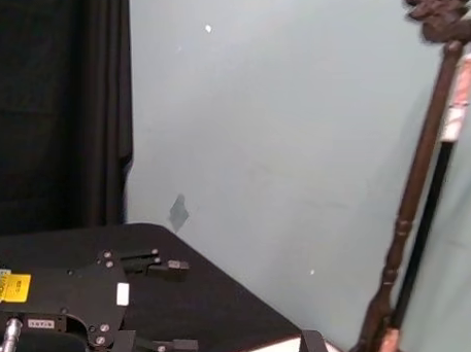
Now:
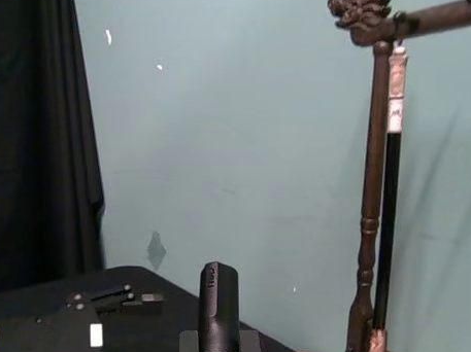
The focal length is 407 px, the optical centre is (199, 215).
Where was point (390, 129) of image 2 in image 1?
[446, 136]
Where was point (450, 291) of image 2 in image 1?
[470, 300]
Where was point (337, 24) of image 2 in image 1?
[409, 15]
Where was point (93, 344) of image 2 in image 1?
[119, 302]
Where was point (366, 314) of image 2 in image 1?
[383, 311]
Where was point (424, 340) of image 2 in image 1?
[434, 342]
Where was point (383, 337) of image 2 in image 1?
[398, 336]
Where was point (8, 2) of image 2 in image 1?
out of view
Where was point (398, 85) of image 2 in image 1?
[464, 92]
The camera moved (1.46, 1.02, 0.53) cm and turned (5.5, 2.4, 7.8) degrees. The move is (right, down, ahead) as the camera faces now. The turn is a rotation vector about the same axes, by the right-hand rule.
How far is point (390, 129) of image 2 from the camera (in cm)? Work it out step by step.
In image 1: (446, 136)
Lens distortion: small
Corrected for the turn = (446, 136) rotated by (-5.5, -2.4, -7.8) degrees = (410, 147)
Parallax in x = 410 - 390 = 20 px
Pixels from centre = 410 - 199 = 211 px
Depth = (focal length * move right - pixels from centre * move ahead) / parallax = (407 * 1.46 - 211 * 0.53) / 20 = (594.22 - 111.83) / 20 = 482.39 / 20 = 24.1 cm
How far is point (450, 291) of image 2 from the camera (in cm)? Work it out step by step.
In image 1: (470, 300)
Lens distortion: small
Corrected for the turn = (470, 300) rotated by (-5.5, -2.4, -7.8) degrees = (463, 302)
Parallax in x = 463 - 450 = 13 px
Pixels from centre = 463 - 199 = 264 px
Depth = (focal length * move right - pixels from centre * move ahead) / parallax = (407 * 1.46 - 264 * 0.53) / 13 = (594.22 - 139.92) / 13 = 454.3 / 13 = 34.9 cm
